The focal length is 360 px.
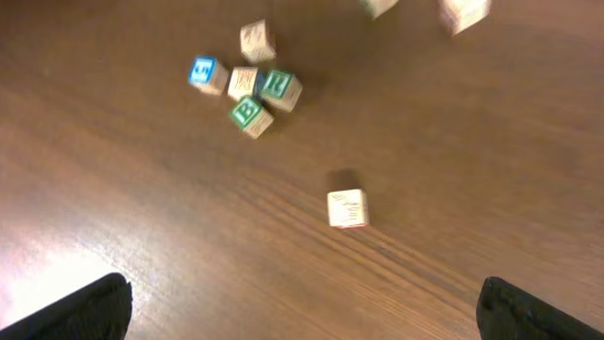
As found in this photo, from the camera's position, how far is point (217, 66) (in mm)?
414

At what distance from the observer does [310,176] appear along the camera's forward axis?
37.6cm

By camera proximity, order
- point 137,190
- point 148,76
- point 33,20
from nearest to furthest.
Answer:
point 137,190
point 148,76
point 33,20

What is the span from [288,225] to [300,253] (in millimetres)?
31

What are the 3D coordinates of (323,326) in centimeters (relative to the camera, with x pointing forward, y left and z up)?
(33.8, -2.0, -14.4)

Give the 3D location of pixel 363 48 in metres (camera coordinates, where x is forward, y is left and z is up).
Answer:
(0.392, -0.067, 0.133)

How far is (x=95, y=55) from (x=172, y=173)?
25.1cm

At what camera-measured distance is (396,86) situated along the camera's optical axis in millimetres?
370

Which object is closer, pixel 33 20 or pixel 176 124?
pixel 176 124

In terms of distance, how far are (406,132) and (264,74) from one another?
7.12 inches

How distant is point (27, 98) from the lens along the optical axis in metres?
0.56

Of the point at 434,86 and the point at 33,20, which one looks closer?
the point at 434,86

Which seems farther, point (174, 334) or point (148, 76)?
point (148, 76)

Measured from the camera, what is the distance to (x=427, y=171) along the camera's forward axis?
340 millimetres

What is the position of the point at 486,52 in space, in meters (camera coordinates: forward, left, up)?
(0.348, -0.181, 0.115)

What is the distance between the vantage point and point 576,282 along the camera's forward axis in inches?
11.17

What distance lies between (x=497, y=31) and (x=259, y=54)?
0.25 m

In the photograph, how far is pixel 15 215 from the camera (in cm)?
50.2

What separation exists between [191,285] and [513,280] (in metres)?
0.31

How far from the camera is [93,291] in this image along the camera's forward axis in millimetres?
81

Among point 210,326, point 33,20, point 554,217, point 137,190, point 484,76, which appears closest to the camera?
point 554,217

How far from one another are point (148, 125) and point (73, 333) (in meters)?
0.43

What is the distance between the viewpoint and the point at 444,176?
1.097 feet
